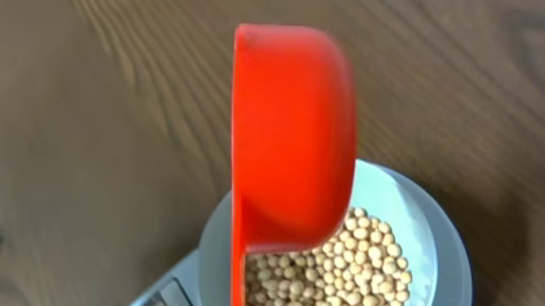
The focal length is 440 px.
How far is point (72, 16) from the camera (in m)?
0.499
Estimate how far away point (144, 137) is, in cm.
39.4
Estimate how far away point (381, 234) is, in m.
0.234
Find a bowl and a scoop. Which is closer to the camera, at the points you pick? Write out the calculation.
Bowl: pixel (378, 195), depth ~ 22.1 cm
Scoop: pixel (294, 98), depth ~ 9.4 cm
Compare the depths: 9.4 < 22.1
Closer: scoop
